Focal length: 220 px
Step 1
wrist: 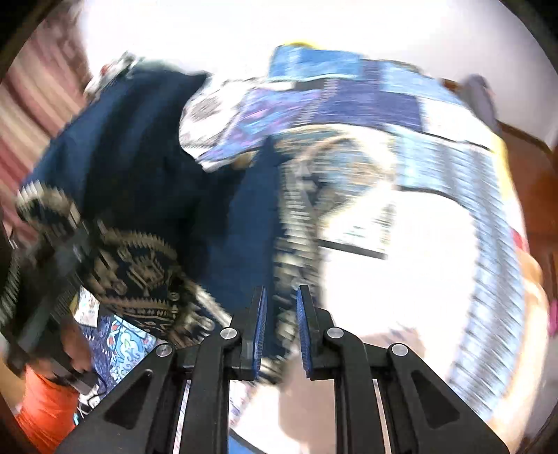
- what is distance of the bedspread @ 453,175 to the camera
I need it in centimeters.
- approximately 20.7 cm
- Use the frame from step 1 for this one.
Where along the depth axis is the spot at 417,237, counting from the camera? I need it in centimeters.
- approximately 18.5 cm
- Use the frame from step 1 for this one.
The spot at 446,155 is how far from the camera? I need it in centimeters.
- approximately 22.4 cm
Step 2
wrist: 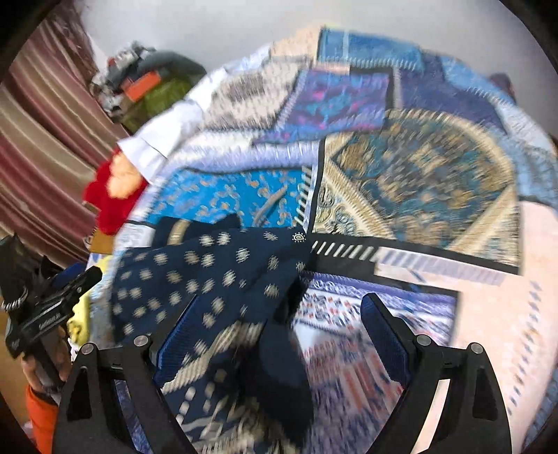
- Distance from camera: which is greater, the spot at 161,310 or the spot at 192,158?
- the spot at 192,158
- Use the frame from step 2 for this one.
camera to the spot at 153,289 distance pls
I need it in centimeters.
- approximately 18.5 cm
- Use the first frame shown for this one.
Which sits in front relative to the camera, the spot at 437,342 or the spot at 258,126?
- the spot at 437,342
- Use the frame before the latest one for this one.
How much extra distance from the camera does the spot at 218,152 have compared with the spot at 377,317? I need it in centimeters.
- approximately 21.5 cm
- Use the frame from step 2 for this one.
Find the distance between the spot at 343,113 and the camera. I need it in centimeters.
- approximately 27.7 cm
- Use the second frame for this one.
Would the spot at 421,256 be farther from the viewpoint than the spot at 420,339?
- yes
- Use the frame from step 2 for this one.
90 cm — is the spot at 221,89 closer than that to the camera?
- yes
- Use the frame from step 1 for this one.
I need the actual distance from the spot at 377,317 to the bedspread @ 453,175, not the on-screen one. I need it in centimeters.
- approximately 21.2 cm
